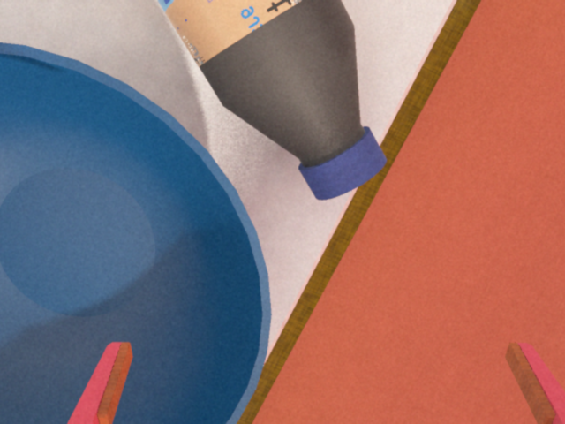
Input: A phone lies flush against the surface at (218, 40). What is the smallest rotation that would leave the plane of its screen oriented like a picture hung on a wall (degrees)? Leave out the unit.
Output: 58
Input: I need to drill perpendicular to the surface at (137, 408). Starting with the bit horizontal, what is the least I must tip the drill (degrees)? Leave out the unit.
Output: 33
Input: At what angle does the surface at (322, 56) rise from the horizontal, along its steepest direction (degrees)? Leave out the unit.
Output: 35
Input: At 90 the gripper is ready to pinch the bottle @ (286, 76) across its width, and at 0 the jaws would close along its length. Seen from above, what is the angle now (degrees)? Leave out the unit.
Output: 59
